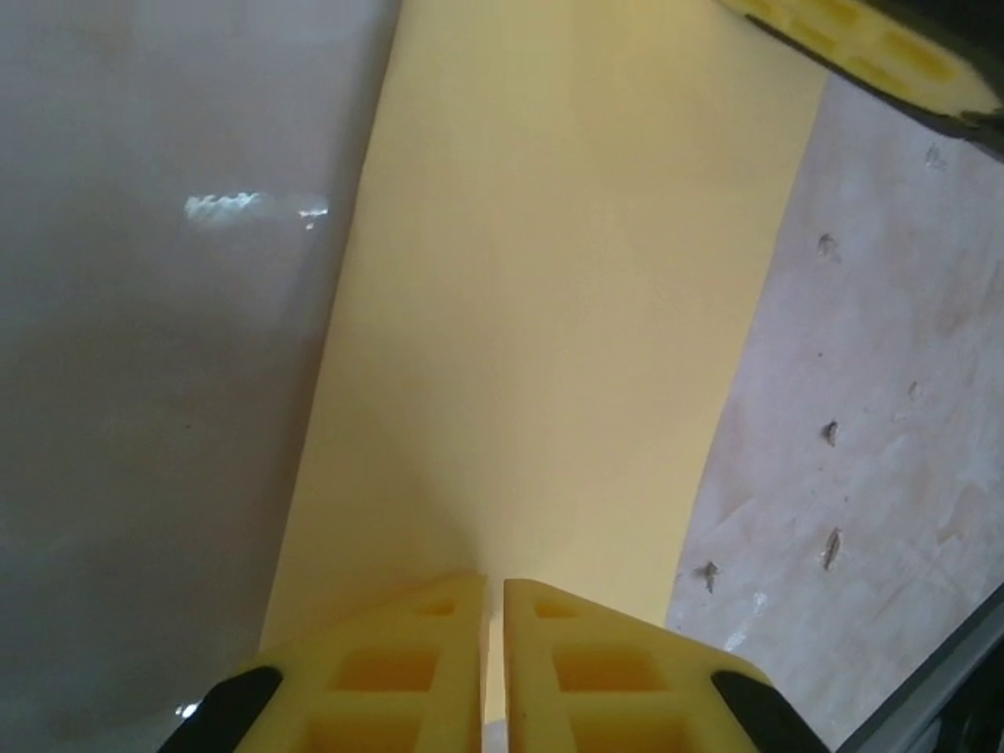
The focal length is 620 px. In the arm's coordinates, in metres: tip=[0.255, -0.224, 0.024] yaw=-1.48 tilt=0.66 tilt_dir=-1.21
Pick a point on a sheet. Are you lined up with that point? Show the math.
Sheet: at (549, 314)
Going straight down, the gripper lands at: (463, 578)
Gap right in the picture ≈ 0.017 m
Gap up in the picture ≈ 0.042 m
Picture right, in the arm's axes = (cos(yaw), sin(yaw)) = (cos(-1.48), sin(-1.48)) = (0.091, -0.996)
Picture up, in the arm's axes = (-sin(yaw), cos(yaw)) = (0.996, 0.091)
Move = gap right * picture right + gap up * picture up = 0.017 * (0.091, -0.996) + 0.042 * (0.996, 0.091) = (0.043, -0.013) m
New position = tip + move = (0.255, -0.224) + (0.043, -0.013) = (0.298, -0.237) m
Length of the move = sqrt(0.043^2 + (-0.013)^2) = 0.045 m
Lined up (within 0.02 m)? 0.045 >= 0.02, so no
